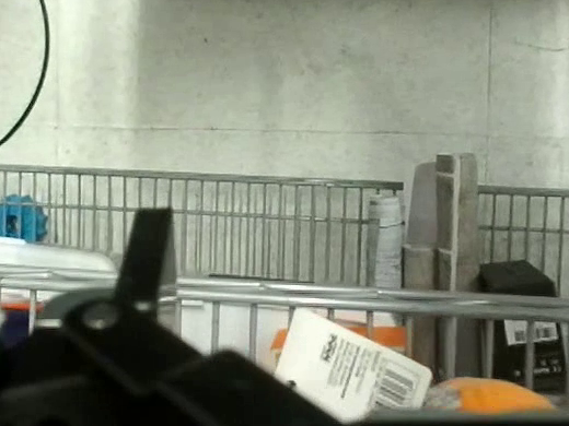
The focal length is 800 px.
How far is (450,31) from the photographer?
109.1 cm

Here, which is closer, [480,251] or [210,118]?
[480,251]

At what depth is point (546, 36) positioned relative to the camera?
3.556 ft

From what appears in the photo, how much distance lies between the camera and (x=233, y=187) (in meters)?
1.05

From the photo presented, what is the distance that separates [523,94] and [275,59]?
342 millimetres

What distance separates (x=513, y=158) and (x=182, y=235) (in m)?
0.46

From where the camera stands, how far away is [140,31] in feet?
3.67

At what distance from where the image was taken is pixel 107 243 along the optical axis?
108.6cm

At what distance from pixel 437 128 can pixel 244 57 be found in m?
0.28

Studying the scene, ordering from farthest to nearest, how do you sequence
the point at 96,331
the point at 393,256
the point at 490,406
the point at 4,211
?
the point at 4,211, the point at 393,256, the point at 490,406, the point at 96,331

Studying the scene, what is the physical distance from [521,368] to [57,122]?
2.297 ft

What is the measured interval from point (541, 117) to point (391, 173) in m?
0.21

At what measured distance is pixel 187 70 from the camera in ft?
3.67

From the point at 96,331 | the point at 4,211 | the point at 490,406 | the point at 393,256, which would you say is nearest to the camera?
the point at 96,331

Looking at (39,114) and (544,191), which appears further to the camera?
(39,114)

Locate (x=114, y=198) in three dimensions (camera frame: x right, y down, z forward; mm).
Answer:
(-231, -20, 1080)

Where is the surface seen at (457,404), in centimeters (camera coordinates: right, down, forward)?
(7.7, 8.5, 37.0)

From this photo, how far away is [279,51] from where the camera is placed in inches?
43.64

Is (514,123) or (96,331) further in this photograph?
(514,123)

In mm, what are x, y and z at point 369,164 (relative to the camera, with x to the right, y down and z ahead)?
(117, -69, 1118)

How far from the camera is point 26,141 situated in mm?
1145

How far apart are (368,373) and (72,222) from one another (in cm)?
77.2

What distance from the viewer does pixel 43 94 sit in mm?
1137
